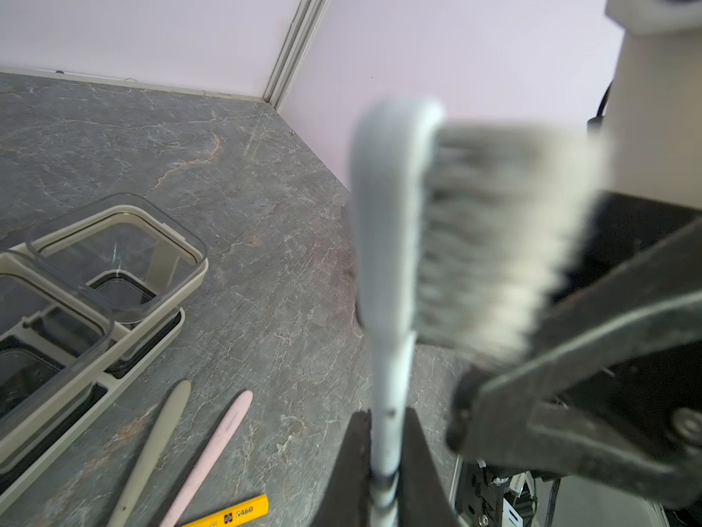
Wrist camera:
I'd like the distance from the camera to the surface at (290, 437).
About 30.4 cm.
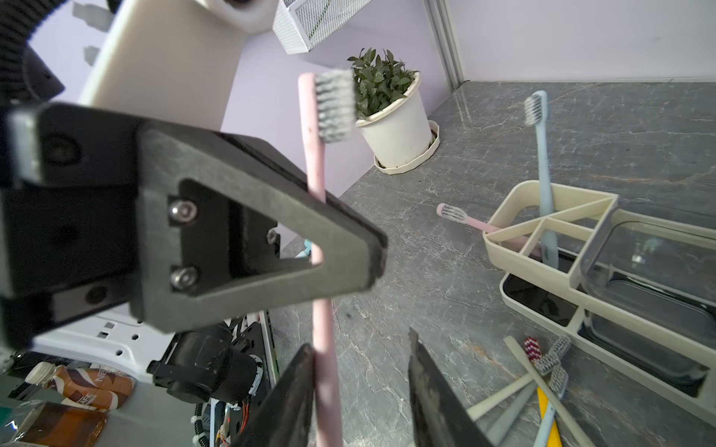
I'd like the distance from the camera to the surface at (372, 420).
About 28.6 cm.
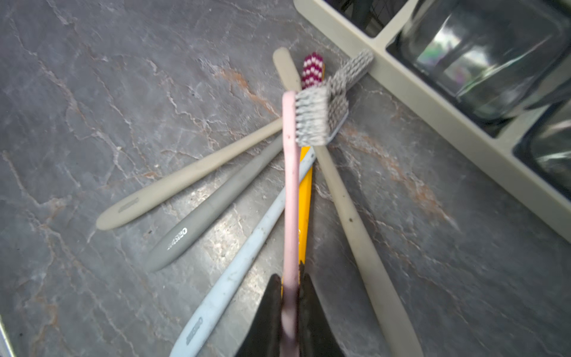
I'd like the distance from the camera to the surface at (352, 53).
About 12.3 cm.
